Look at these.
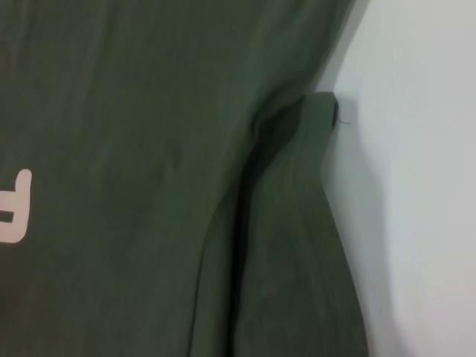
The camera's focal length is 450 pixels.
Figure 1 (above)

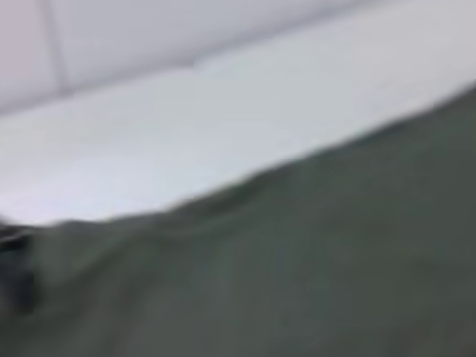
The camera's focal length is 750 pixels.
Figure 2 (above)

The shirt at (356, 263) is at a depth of 559 millimetres.
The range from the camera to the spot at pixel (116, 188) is 691 millimetres.
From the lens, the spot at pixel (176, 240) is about 601 millimetres away.
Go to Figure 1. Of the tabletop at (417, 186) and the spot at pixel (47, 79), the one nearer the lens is the tabletop at (417, 186).
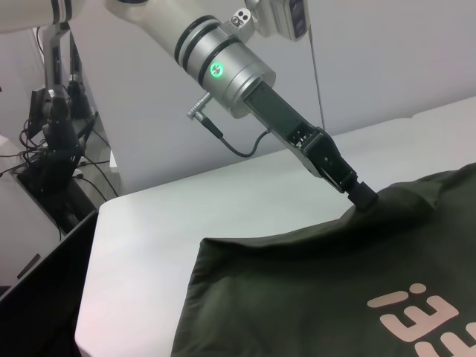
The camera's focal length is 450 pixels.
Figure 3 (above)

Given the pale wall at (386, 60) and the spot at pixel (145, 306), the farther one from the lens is the pale wall at (386, 60).
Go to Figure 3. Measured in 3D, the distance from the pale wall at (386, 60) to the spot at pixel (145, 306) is 649 millimetres.
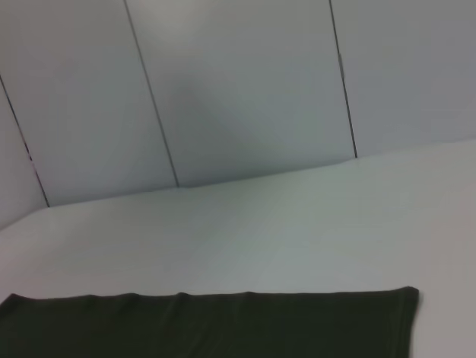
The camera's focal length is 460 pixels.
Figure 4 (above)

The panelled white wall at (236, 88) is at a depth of 916 millimetres.
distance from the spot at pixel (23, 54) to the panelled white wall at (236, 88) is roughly 515 millimetres
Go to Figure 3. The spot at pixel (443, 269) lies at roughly 411 millimetres from the camera.
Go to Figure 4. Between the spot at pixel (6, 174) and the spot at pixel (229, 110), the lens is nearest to the spot at pixel (229, 110).
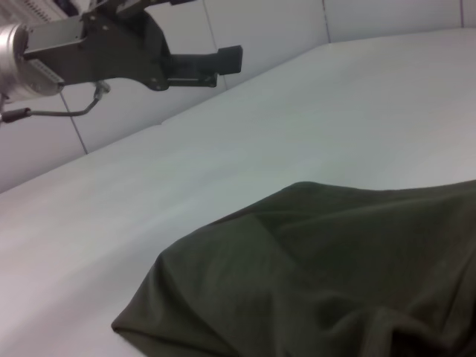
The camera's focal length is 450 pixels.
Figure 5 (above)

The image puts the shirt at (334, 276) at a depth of 347 millimetres.
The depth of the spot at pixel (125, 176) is 712 millimetres.
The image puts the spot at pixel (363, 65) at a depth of 970 millimetres.
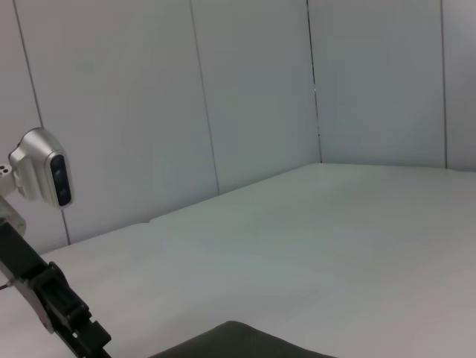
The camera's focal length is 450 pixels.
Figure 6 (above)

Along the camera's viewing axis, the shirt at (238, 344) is 466 millimetres out.
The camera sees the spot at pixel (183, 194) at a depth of 1081 millimetres.
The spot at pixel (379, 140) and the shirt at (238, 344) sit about 874 millimetres from each other.
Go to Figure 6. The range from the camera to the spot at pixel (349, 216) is 832 millimetres.
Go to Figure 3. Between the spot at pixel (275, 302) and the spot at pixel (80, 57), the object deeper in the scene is the spot at pixel (80, 57).
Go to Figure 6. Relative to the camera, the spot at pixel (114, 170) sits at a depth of 962 millimetres.
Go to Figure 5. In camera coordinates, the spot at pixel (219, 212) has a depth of 506 millimetres.
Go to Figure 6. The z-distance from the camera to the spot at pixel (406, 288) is 539 millimetres.
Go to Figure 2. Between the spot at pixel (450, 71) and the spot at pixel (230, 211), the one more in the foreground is the spot at pixel (230, 211).
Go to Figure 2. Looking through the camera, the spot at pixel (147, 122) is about 811 millimetres away.
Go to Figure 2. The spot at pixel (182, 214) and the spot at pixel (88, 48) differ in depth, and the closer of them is the spot at pixel (182, 214).
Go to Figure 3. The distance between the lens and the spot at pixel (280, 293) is 428 millimetres.
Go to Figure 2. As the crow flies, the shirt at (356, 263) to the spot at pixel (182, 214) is 155 millimetres.
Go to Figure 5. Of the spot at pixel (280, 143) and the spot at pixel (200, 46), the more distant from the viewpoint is the spot at pixel (200, 46).
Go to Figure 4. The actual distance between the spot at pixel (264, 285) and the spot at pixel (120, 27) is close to 668 millimetres.
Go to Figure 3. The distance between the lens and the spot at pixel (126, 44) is 767 millimetres.
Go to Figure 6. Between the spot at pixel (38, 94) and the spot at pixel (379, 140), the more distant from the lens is the spot at pixel (379, 140).
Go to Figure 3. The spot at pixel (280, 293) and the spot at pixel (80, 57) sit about 555 millimetres from each other.
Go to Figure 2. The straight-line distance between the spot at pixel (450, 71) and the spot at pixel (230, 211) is 361 millimetres.
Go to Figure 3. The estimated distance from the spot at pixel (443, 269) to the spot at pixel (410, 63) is 573 millimetres.
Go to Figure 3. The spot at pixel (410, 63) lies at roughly 874 millimetres from the camera.
